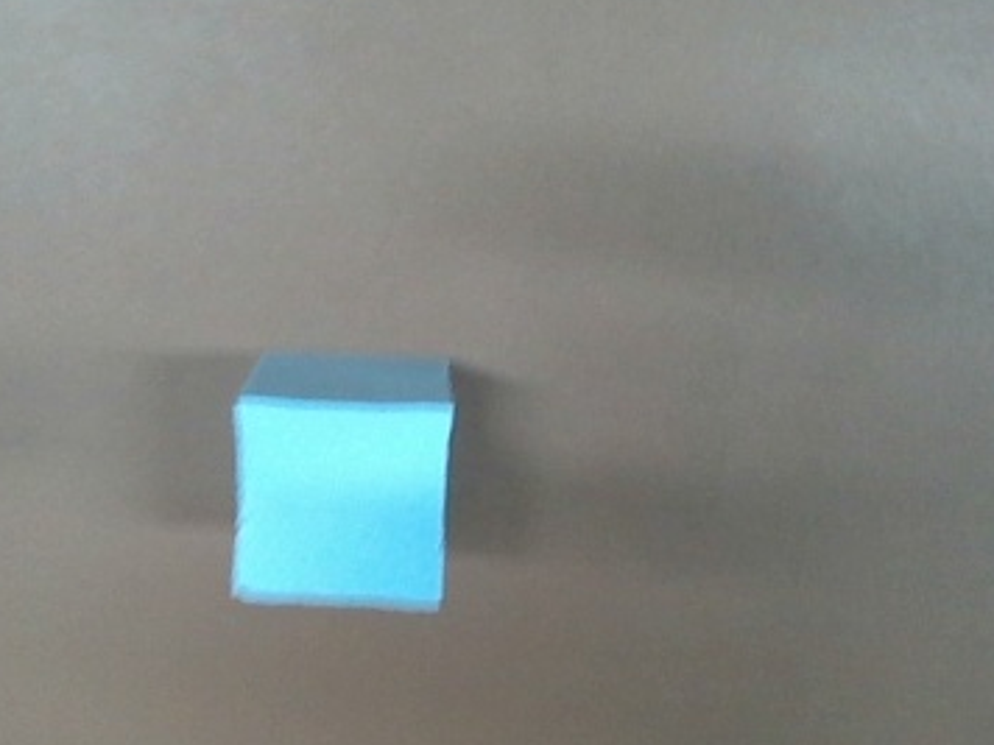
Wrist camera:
Determine whether the blue block @ (342,484) is narrower than 0.03 meters.
[A] No [B] Yes
=> [A] No
Guess how far the blue block @ (342,484) is from the lens.
[A] 0.295 meters [B] 0.077 meters [C] 0.151 meters
=> [A] 0.295 meters
